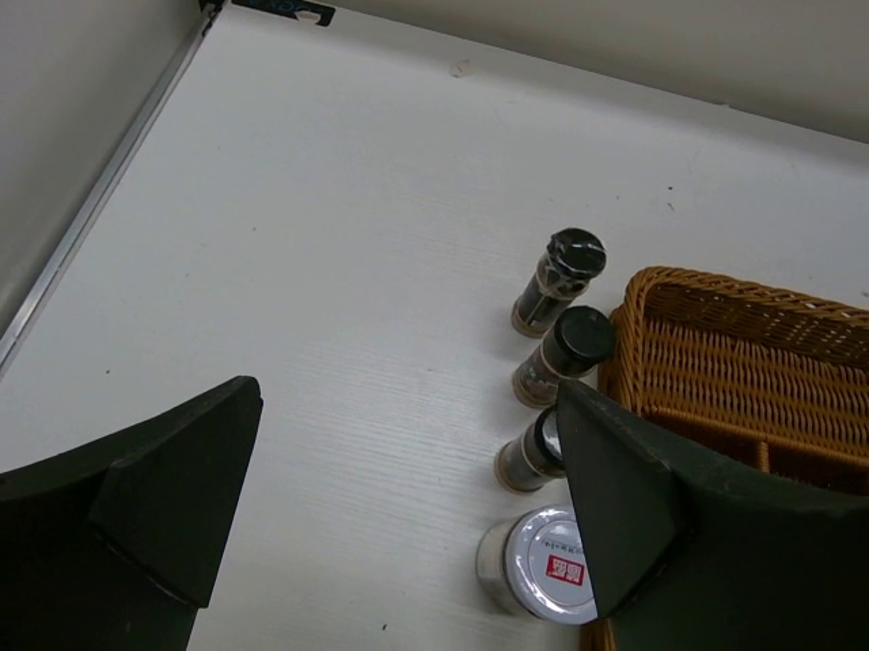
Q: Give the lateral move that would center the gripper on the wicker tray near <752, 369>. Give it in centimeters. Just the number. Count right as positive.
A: 28.5
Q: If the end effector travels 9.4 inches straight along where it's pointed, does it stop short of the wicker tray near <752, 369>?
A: nope
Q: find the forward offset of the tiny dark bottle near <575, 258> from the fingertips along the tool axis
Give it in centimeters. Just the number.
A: 18.5
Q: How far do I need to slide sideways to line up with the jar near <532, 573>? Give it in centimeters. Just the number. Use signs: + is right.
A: 6.3
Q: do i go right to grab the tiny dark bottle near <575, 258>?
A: yep
